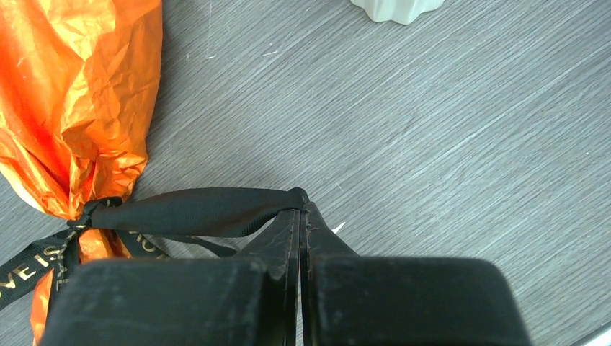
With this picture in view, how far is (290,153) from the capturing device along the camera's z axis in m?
0.236

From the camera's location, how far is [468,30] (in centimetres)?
22.4

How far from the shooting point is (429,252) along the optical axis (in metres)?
0.223

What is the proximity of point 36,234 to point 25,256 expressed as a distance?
8.8cm

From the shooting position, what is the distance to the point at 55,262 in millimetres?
186

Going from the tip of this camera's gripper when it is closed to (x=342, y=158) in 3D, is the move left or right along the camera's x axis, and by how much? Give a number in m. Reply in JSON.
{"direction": "right", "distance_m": 0.029}

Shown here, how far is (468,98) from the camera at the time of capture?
223 mm

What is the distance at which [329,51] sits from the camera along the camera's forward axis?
0.769ft

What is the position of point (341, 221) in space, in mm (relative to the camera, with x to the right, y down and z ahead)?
(25, 35, 230)

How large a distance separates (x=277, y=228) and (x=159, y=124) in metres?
0.188

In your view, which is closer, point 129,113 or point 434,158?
point 129,113

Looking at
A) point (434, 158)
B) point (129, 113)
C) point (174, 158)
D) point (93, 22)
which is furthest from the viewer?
point (174, 158)

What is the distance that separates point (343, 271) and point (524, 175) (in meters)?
0.236

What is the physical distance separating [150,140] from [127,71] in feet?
0.220

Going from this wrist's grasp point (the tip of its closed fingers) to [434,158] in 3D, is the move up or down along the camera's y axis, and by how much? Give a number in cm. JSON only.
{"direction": "up", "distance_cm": 2.8}

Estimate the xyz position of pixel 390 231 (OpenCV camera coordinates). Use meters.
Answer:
(0.061, 0.042, 0.226)

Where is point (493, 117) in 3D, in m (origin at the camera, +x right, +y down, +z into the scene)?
(0.133, -0.040, 0.220)

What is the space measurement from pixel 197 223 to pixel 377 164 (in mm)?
130

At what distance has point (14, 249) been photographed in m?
0.259

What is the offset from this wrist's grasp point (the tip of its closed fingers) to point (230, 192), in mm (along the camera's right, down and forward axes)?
(-39, -7, 22)

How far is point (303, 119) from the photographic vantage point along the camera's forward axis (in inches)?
9.26

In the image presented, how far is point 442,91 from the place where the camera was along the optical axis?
225 millimetres

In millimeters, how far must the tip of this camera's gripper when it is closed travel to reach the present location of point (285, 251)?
65

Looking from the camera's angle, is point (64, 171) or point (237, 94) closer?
point (64, 171)

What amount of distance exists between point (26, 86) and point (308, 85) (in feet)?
0.571

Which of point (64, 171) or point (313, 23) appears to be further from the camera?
point (313, 23)

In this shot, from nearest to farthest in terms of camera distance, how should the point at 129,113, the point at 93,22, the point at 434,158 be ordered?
the point at 93,22
the point at 129,113
the point at 434,158
